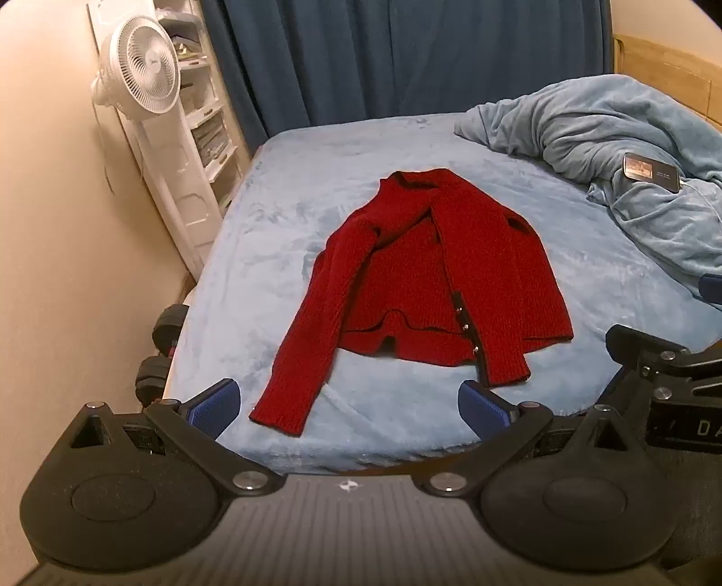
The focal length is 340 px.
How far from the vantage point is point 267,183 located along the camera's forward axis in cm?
100.5

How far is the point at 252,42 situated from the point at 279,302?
1.302m

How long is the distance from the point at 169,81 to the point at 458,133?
1.068 m

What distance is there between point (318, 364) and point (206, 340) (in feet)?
0.756

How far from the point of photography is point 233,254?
71.1 centimetres

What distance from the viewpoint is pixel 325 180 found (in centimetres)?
95.9

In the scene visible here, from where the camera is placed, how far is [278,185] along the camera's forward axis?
97.7 cm

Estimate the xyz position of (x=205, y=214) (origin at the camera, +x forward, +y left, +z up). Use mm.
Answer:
(1208, 587, 341)

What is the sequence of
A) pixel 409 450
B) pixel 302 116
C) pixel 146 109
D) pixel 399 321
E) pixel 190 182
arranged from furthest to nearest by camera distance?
pixel 302 116
pixel 190 182
pixel 146 109
pixel 399 321
pixel 409 450

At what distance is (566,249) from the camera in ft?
1.913

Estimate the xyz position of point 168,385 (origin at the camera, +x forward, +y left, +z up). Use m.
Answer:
(0.468, 0.298, -0.138)

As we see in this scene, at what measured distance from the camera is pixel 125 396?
2.693 ft

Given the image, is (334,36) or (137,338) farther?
(334,36)

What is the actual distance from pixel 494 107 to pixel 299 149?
78.1 cm

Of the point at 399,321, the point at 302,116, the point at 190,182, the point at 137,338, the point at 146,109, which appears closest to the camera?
the point at 399,321

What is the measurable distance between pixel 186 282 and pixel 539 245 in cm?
135.0

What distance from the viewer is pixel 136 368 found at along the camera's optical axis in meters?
0.904

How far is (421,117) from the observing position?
137.1cm

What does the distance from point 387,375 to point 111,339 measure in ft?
2.822

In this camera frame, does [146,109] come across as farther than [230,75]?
No

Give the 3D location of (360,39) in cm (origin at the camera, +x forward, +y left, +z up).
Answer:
(118.5, -3.5, 119.0)

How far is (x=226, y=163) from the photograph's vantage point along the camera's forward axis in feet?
4.383
